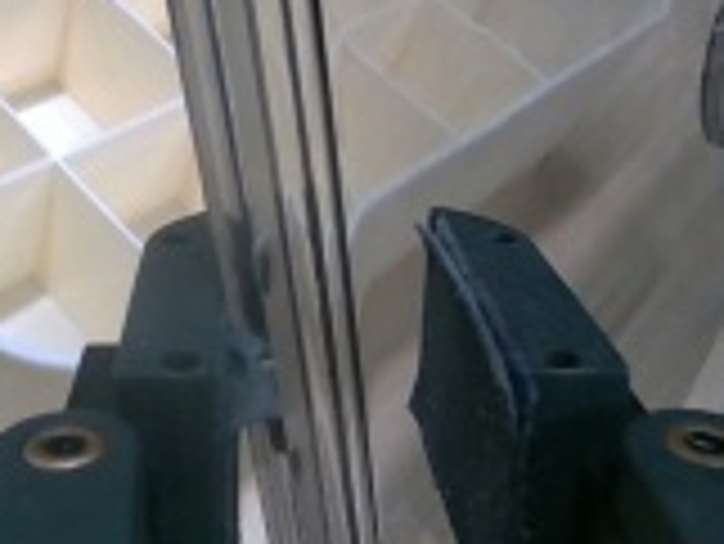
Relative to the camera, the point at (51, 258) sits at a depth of 25 centimetres.
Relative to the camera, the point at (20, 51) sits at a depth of 29 centimetres.
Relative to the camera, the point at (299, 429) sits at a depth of 9 centimetres.
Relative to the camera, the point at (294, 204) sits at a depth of 8 centimetres.
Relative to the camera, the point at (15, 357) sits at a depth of 17 centimetres.
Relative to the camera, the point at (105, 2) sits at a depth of 29 centimetres.
